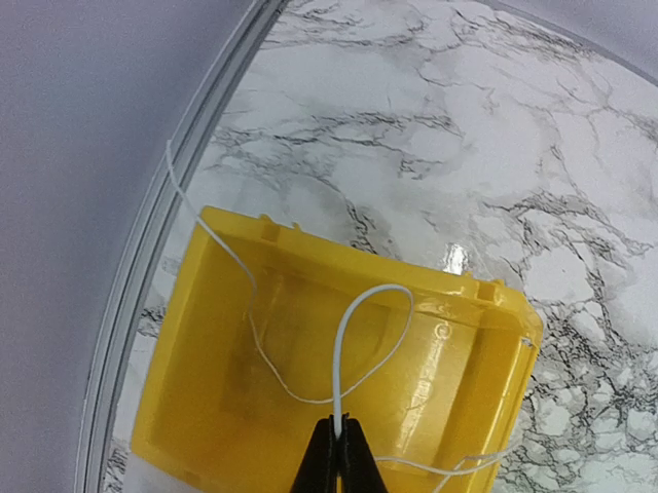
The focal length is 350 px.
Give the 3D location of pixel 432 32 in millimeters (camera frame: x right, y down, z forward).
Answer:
(82, -188, 246)

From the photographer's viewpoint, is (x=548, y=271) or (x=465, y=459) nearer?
(x=465, y=459)

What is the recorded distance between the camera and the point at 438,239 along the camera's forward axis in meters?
0.21

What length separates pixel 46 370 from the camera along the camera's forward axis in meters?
0.20

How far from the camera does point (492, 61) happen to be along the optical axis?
0.24 meters

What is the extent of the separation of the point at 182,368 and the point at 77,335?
17.2 cm

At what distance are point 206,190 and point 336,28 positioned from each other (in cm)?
17.4

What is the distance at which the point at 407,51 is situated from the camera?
24.2 centimetres

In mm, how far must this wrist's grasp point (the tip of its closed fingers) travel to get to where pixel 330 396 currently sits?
108

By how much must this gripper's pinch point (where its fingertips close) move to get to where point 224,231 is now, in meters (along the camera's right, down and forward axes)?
(-0.047, -0.062, 0.046)

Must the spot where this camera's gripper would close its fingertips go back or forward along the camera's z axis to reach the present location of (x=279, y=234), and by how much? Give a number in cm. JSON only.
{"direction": "forward", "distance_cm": 4.4}

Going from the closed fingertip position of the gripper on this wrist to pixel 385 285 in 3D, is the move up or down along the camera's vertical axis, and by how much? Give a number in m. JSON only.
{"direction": "up", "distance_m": 0.040}

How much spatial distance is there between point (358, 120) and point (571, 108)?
7.16 inches

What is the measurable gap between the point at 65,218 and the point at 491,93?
1.082 ft

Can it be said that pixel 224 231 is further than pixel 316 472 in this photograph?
Yes

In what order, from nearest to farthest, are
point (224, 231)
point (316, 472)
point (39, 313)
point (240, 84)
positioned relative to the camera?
point (316, 472), point (224, 231), point (39, 313), point (240, 84)

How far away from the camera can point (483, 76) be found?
0.23 meters

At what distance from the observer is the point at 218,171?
231 millimetres

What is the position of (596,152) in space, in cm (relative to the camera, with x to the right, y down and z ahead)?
(21.0, -8.1, 21.7)

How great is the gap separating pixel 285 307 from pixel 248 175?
0.09m

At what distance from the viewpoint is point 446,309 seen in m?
0.17

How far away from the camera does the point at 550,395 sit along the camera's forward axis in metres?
0.19

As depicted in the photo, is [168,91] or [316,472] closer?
[316,472]

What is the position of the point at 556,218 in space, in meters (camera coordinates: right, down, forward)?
(0.155, -0.025, 0.209)

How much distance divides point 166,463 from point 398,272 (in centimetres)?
12.9

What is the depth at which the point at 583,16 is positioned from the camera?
0.23 metres

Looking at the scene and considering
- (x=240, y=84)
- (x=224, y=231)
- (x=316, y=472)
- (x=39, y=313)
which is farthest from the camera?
(x=240, y=84)
